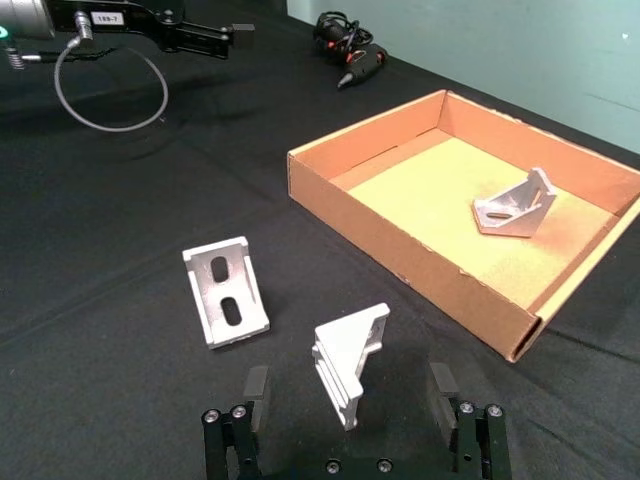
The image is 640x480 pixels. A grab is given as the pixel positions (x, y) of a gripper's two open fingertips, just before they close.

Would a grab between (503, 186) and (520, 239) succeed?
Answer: Yes

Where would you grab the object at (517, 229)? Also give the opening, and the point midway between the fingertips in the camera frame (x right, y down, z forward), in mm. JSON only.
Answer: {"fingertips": [[508, 181], [519, 246]], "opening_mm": 80, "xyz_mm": [146, -23, 295]}

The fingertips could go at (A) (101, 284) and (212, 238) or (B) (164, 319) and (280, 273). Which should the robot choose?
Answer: B

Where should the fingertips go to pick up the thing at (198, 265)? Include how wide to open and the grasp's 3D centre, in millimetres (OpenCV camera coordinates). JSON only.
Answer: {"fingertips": [[176, 311], [273, 282]], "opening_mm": 57, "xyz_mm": [-54, 32, 229]}

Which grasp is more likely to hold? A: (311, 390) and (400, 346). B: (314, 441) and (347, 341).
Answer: A

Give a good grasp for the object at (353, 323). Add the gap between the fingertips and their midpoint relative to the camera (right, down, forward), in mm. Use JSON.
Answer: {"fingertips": [[292, 351], [380, 380]], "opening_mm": 47, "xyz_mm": [9, 65, 203]}

